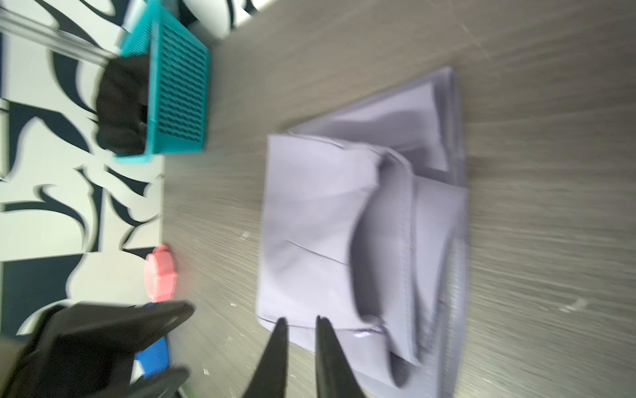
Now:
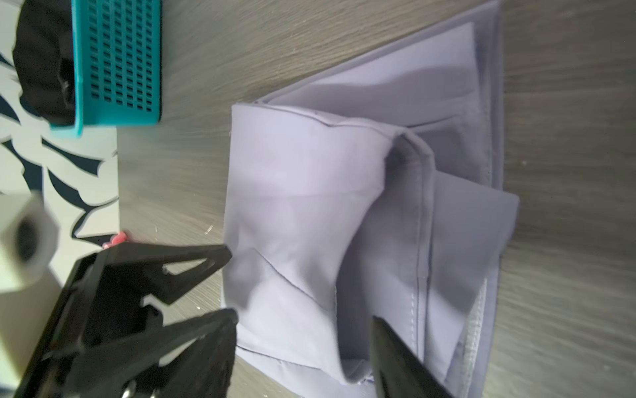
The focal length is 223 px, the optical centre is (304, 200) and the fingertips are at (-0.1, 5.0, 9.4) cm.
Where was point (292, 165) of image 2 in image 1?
[317, 176]
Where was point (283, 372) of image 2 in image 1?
[310, 338]
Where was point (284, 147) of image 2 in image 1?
[311, 164]
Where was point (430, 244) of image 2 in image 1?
[412, 223]
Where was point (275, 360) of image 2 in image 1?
[304, 328]
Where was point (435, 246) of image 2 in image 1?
[417, 225]
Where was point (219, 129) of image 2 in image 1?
[254, 154]
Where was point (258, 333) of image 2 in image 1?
[292, 306]
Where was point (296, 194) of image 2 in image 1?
[320, 196]
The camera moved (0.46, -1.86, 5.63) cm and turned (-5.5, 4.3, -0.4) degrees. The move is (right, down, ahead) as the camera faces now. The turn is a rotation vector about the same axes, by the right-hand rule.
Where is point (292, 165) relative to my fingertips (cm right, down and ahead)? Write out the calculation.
In image 1: (317, 176)
Lens distortion: small
Without the rotation = (317, 176) rotated by (5.5, -4.3, 0.4) degrees = (301, 154)
Shift in y = 154 - 165 = -11 px
Pixels from centre = 154 - 200 = -46 px
Depth = (focal length * move down - pixels from centre * move ahead) / shift = (223 * (-1.86) - (-46) * 5.63) / (-11) = (-414.78 - (-258.98)) / (-11) = -155.8 / (-11) = 14.2 cm
Right of the camera = (x - centre x) * depth / focal length = (292 - 304) * 14.2 / 223 = -0.8 cm
Down from the camera = (y - centre y) * depth / focal length = (165 - 200) * 14.2 / 223 = -2.2 cm
Offset = (right, down, depth) - fingertips = (-0.8, -2.2, 14.2) - (-0.1, 5.0, 9.4) = (-0.7, -7.2, 4.8) cm
Between the fingers? no
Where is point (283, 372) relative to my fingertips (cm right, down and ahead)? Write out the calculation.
In image 1: (310, 338)
Lens distortion: small
Without the rotation = (310, 338) rotated by (5.5, -4.3, 0.4) degrees = (293, 310)
Shift in y = 310 - 372 = -62 px
Pixels from centre = 310 - 200 = 110 px
Depth = (focal length * move down - pixels from centre * move ahead) / shift = (223 * (-1.86) - 110 * 5.63) / (-62) = (-414.78 - 619.3) / (-62) = -1034.08 / (-62) = 16.7 cm
Right of the camera: about -1.5 cm
Down from the camera: about 12.1 cm
Offset = (right, down, depth) - fingertips = (-1.5, 12.1, 16.7) - (-0.1, 5.0, 9.4) = (-1.4, 7.1, 7.3) cm
Between the fingers? no
